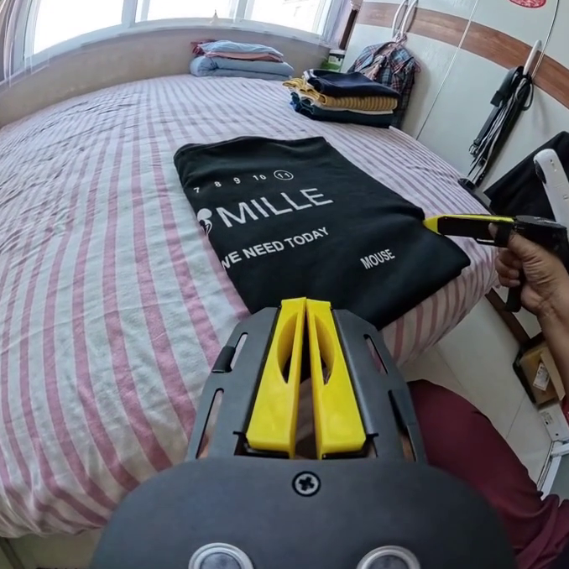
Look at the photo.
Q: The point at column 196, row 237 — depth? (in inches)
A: 10.1 in
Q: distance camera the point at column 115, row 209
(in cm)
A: 27.1 cm
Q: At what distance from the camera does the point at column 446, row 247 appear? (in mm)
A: 282 mm
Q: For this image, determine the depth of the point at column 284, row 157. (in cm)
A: 38.3 cm
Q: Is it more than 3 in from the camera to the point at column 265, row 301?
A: Yes
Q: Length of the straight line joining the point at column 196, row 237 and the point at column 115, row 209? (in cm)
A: 14.4 cm
